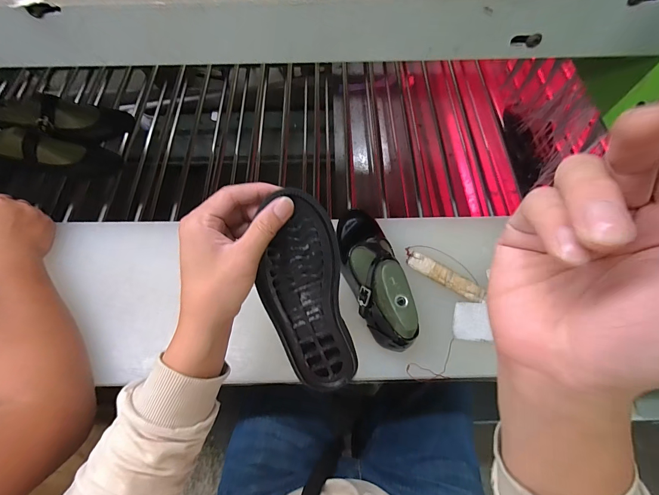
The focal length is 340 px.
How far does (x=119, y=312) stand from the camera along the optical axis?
0.468 metres

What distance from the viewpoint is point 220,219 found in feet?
1.023

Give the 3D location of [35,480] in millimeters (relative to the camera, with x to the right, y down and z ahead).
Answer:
(-288, 228, 332)

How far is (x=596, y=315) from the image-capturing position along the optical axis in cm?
15.4

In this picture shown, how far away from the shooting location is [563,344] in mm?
164

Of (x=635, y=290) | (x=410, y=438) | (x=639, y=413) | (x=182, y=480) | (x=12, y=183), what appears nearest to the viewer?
(x=635, y=290)

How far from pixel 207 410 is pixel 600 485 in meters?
0.308

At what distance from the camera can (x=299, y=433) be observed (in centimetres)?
52.9

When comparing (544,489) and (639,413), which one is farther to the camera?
(639,413)

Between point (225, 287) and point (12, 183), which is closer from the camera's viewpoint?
point (225, 287)

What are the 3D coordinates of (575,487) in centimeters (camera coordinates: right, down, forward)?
(14.7, 14.3, 20.2)

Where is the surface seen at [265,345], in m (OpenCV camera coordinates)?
(-0.089, 0.136, 0.469)

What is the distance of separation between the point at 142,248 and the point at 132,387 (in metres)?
0.265

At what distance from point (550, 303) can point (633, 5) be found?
1.039ft

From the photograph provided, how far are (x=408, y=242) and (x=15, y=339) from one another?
504mm

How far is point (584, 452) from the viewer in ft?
0.608

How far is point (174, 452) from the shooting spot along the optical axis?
11.82 inches

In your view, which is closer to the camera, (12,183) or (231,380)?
(231,380)

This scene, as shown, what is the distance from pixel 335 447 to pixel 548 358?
44.3 cm

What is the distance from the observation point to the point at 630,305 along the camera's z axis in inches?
5.69

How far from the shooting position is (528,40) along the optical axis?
33.0 cm

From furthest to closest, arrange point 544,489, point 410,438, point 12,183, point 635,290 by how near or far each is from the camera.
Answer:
1. point 12,183
2. point 410,438
3. point 544,489
4. point 635,290

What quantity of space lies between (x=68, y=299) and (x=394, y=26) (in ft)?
1.681
